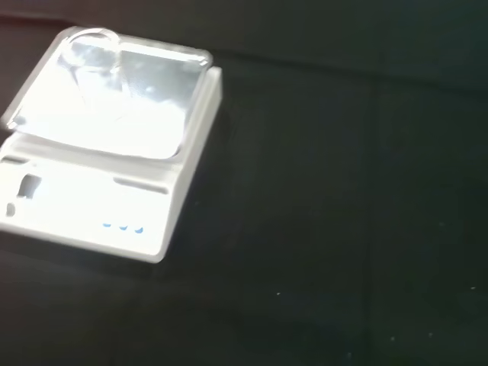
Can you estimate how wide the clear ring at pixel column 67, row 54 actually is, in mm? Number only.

62

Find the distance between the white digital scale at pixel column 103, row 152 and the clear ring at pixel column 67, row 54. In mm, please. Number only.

139

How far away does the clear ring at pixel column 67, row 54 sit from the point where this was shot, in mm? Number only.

521

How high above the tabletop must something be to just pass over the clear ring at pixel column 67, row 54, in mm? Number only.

92

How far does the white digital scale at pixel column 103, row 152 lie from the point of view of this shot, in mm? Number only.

463

